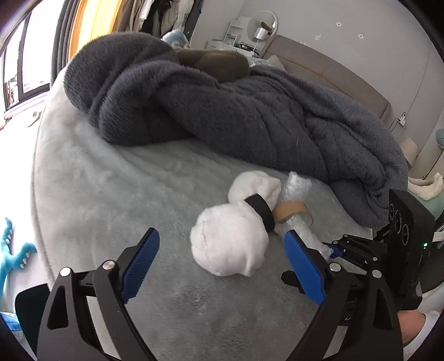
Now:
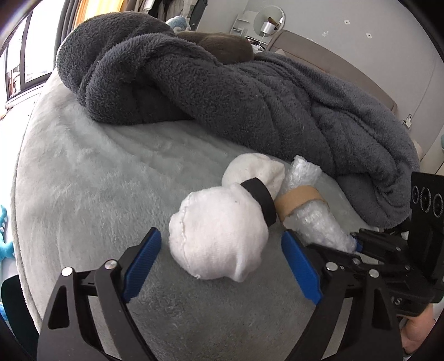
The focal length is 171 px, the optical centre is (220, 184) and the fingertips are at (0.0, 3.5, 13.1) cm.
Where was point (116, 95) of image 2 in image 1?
[129, 120]
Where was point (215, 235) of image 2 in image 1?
[230, 242]
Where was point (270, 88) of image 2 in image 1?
[266, 106]
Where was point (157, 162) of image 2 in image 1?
[172, 182]
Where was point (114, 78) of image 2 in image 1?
[127, 104]
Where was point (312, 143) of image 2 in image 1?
[306, 155]
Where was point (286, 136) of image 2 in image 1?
[282, 150]
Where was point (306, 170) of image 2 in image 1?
[299, 184]
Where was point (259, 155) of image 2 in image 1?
[259, 173]
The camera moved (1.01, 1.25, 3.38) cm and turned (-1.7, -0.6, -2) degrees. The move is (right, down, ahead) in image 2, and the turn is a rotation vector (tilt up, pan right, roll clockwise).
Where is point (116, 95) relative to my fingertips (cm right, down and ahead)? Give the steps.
Match in image 1: (129, 120)
Lens distortion: too large to triangulate
Depth ≈ 15.5 cm
Right of the camera ≈ -12.4 cm
Down from the camera ≈ -10.5 cm
Offset = (right, down, depth) - fingertips = (-12.4, -10.5, 15.5) - (0.0, 3.5, 13.1) = (-12.4, -14.0, 2.4) cm
Is that point where the fingertips would close? no
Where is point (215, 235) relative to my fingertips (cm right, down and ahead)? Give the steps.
Match in image 1: (230, 242)
Lens distortion: small
Corrected for the turn = (230, 242) rotated by (1.7, 0.6, 2) degrees = (230, 237)
Disparity in x = 230 - 215 = 15 px
Pixels from centre = 230 - 220 = 10 px
Depth = (focal length * move right - pixels from centre * move ahead) / disparity = (171 * 1.01 - 10 * 3.38) / 15 = (172.71 - 33.8) / 15 = 138.91 / 15 = 9.3 cm
Right of the camera = (x - centre x) * depth / focal length = (215 - 220) * 9.3 / 171 = -0.3 cm
Down from the camera = (y - centre y) * depth / focal length = (235 - 184) * 9.3 / 171 = 2.8 cm
Offset = (right, down, depth) - fingertips = (-0.3, 2.8, 9.3) - (0.0, 3.5, 13.1) = (-0.3, -0.7, -3.8) cm
Is that point where the fingertips would close? maybe
